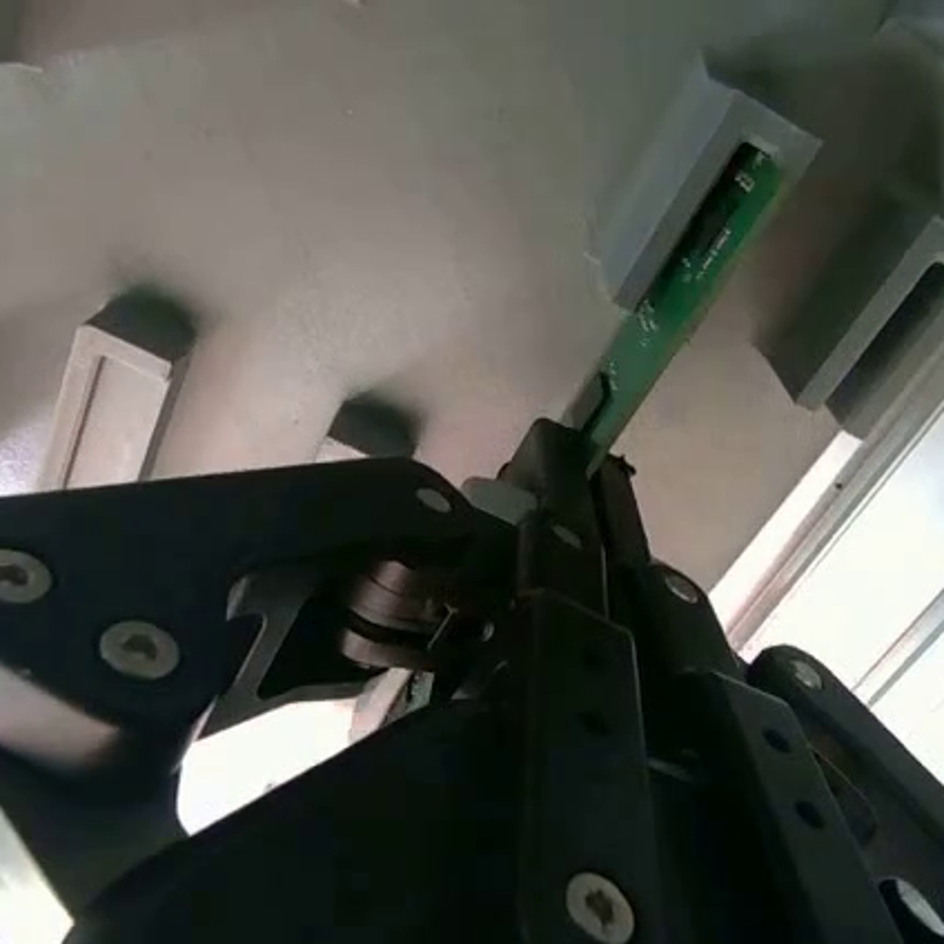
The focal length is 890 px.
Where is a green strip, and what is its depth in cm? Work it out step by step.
Position in the image: (677, 301)
Endpoints: (588, 434), (769, 159)
Size in pixels = sqrt((769 - 588)^2 + (434 - 159)^2) = 329 px
Physical size: about 5.3 cm
Depth = focal length * physical size / size in pixels = 890 * 5.3 / 329 = 14.3 cm
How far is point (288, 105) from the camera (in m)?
0.146
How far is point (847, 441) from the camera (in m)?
0.183
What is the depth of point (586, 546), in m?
0.124
